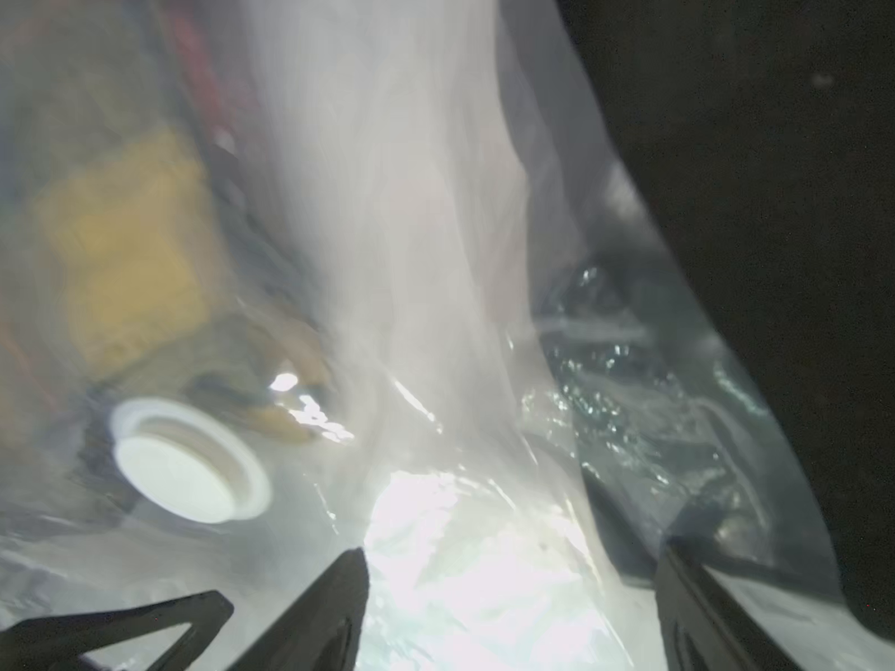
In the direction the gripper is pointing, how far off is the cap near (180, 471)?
Around 1.6in.
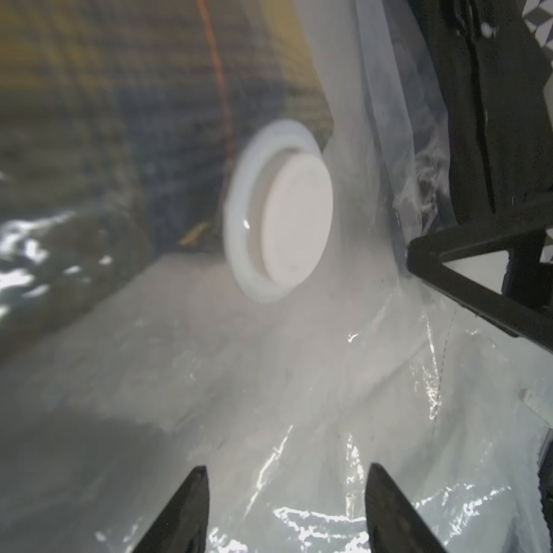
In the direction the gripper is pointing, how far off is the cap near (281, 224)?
Around 1.1in.
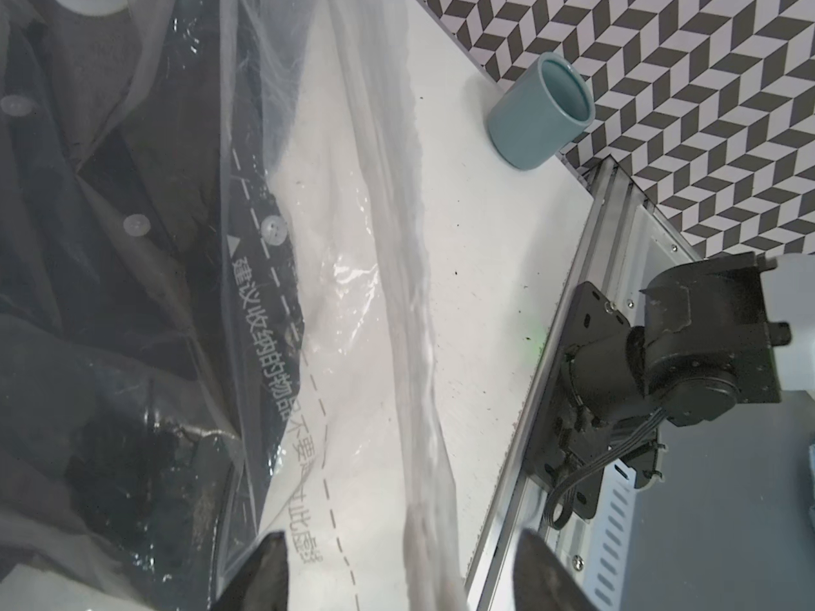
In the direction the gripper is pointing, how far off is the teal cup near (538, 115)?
Around 13.9in.
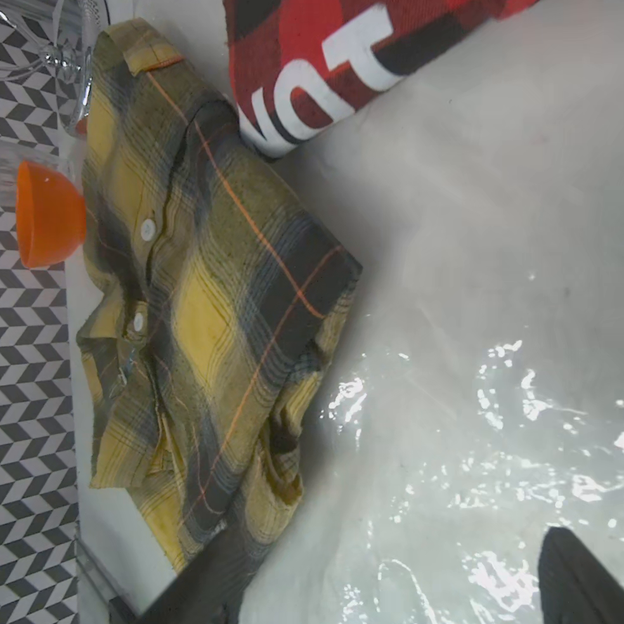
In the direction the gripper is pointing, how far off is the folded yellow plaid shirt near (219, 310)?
Around 4.5in.
